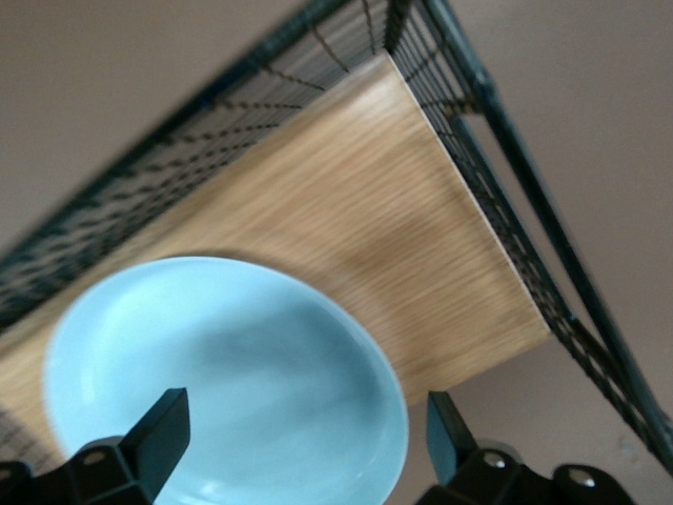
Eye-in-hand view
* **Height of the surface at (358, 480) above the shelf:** 17 mm
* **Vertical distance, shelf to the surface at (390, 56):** 0 mm
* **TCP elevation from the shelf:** 43 mm
